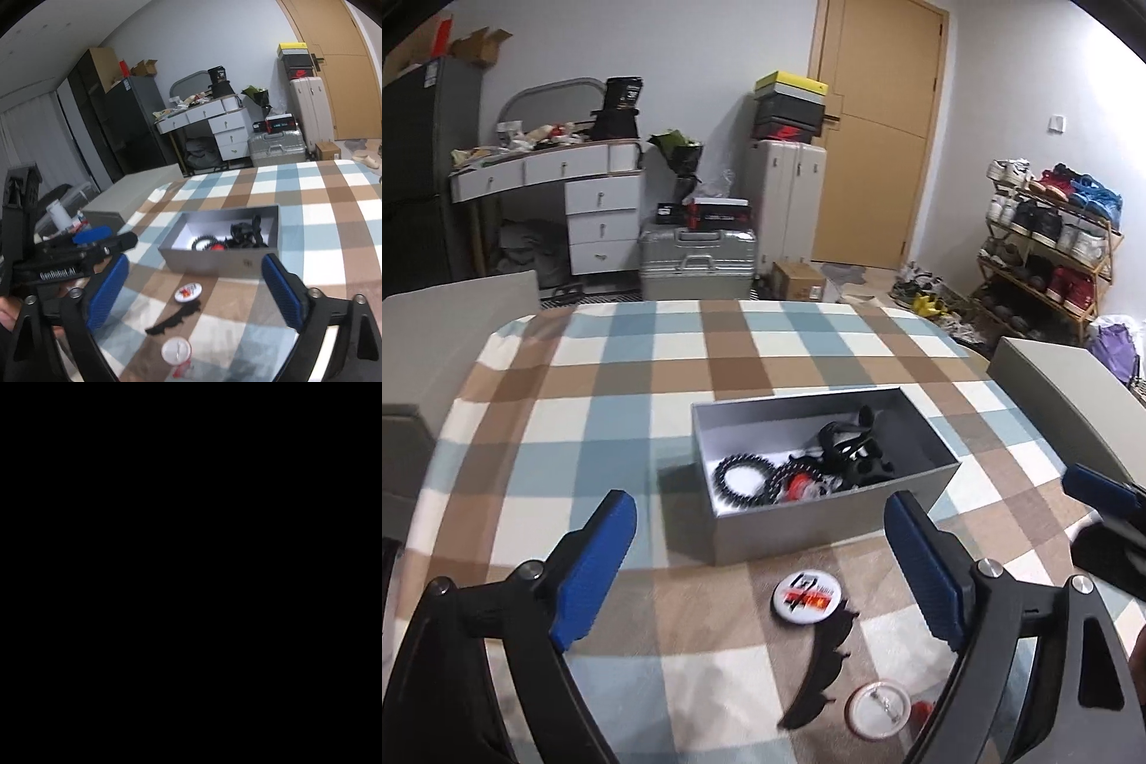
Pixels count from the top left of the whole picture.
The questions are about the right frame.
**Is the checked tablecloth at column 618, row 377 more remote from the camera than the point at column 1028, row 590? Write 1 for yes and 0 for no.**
1

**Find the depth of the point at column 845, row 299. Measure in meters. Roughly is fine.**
Roughly 1.73 m.

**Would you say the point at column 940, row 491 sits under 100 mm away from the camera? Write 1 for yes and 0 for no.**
0

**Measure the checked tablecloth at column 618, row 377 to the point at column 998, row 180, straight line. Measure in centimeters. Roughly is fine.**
Roughly 178 cm.

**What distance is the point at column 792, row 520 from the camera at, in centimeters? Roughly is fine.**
Roughly 20 cm.

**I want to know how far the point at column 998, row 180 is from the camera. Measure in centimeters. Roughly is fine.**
Roughly 123 cm.

